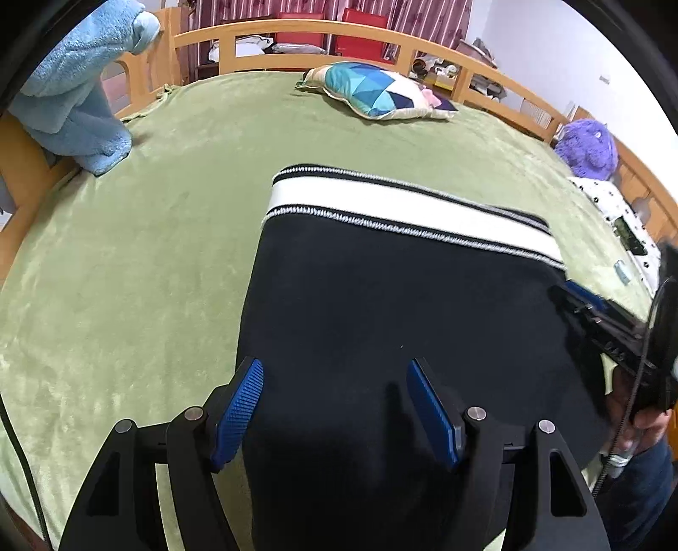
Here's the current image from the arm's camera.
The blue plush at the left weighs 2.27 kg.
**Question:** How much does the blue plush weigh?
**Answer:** The blue plush weighs 2.27 kg.

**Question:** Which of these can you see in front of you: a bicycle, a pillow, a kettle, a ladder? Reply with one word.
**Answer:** Pillow

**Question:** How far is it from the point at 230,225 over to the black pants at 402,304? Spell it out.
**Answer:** eighteen centimetres

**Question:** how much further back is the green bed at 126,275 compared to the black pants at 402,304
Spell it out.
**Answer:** four centimetres

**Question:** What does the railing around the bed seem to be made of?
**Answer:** Light-coloured wood

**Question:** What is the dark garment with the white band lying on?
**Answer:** A green bedspread

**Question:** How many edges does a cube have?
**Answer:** Twelve edges

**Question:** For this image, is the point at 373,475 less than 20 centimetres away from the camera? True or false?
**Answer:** true

